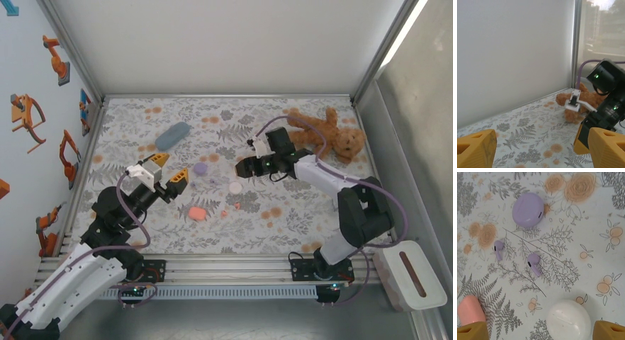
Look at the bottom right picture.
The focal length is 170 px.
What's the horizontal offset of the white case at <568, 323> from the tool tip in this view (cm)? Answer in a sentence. In the left-right direction, the white case at <568, 323> is displaced from the claw by 2.9 cm to the right.
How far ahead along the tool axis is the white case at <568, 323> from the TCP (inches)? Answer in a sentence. To be level with the white case at <568, 323>, the gripper must still advance 2.6 in.
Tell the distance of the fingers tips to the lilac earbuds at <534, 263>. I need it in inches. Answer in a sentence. Right now, the lilac earbuds at <534, 263> is 5.6 in from the gripper tips.
